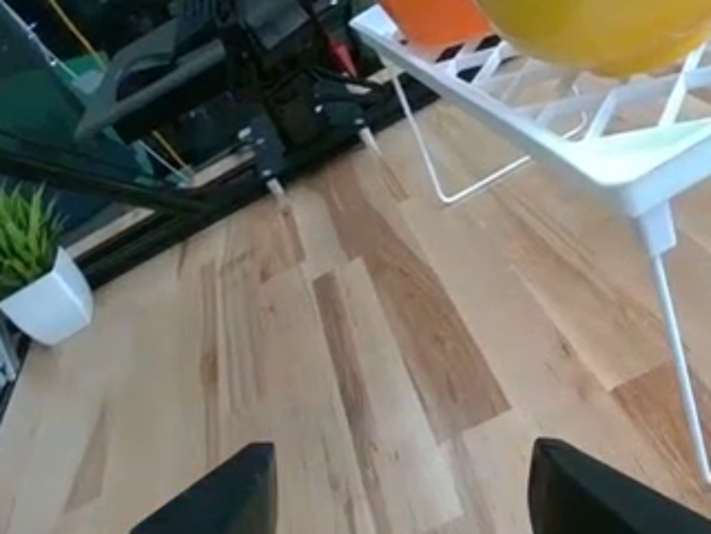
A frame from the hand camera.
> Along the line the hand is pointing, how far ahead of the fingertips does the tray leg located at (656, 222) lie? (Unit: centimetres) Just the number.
11.9
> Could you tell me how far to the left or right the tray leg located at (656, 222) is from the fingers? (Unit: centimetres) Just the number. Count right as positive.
8.2
